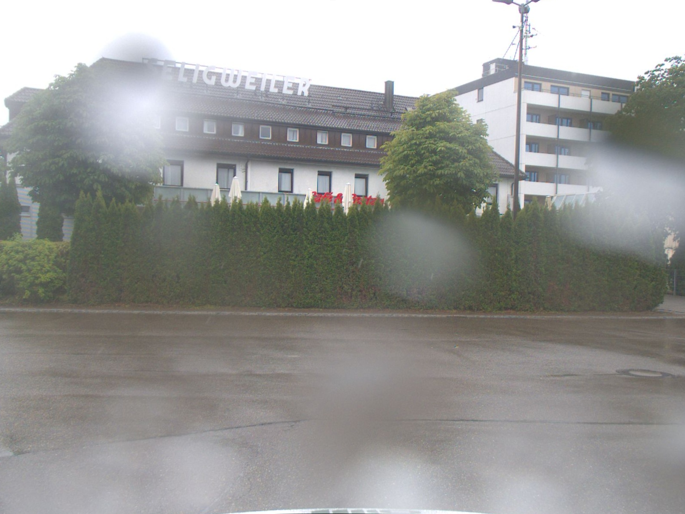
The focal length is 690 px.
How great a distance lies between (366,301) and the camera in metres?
19.8

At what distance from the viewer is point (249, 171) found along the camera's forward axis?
4215cm

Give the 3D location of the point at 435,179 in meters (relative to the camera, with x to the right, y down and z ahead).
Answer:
(3.34, -2.66, 25.03)

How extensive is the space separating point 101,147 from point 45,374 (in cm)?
1508

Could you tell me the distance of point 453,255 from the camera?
19.9m

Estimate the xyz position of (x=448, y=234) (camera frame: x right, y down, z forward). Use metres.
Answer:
(3.05, -0.63, 19.92)

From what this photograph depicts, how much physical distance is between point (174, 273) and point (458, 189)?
371 inches

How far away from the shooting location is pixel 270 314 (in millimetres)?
18312

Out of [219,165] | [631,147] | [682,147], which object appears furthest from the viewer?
[219,165]

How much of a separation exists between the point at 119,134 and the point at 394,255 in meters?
10.1

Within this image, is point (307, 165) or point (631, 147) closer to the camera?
point (631, 147)

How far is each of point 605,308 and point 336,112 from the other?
30.3 m

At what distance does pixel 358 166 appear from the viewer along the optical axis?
146 ft

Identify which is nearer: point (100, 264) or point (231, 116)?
point (100, 264)

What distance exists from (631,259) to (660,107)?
27.2 feet

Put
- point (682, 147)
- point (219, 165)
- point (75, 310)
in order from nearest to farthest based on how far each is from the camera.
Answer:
point (75, 310)
point (682, 147)
point (219, 165)

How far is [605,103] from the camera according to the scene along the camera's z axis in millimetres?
72483

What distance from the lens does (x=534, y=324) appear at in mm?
20168

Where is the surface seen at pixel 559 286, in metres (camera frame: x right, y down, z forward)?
(6.25, 0.81, 20.06)

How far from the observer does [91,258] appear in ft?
62.3

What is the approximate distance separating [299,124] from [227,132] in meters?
4.77

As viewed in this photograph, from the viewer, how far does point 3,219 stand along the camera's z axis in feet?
97.8

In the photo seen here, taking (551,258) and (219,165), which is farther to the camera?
(219,165)
